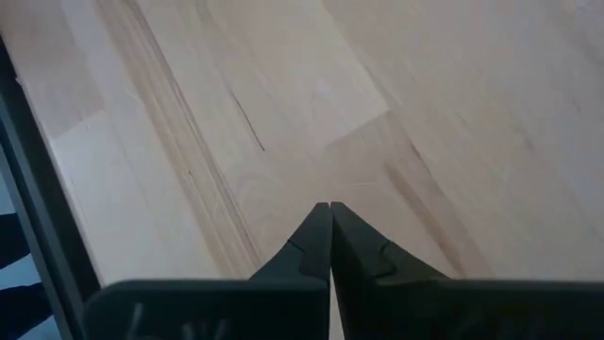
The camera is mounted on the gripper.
Quick one: the spot at 150,80 nearer the lens than the spot at 486,142?
No.
Quick one: the spot at 15,47 nearer the lens than the spot at 363,74?
No.
Where along the depth axis is the spot at 386,22, counting from the camera in inches?
About 6.3 inches.
Say the depth of the spot at 215,136. (Unit: inches)
About 6.6 inches.
How far away from the viewer does the spot at 160,169 sit in inches?
About 6.8 inches.
